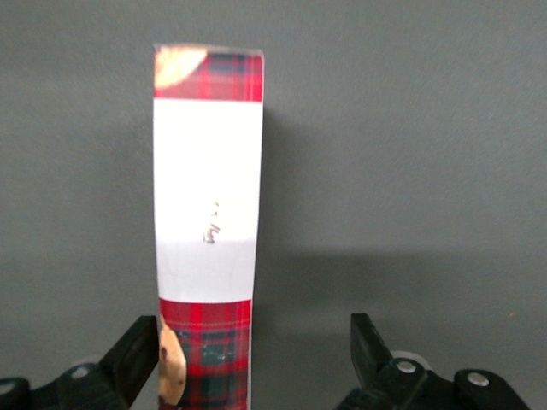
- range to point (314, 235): 20.4 cm
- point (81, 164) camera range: 19.6 cm
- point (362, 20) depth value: 19.6 cm
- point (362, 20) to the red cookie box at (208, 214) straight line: 16.0 cm
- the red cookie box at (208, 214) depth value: 11.5 cm
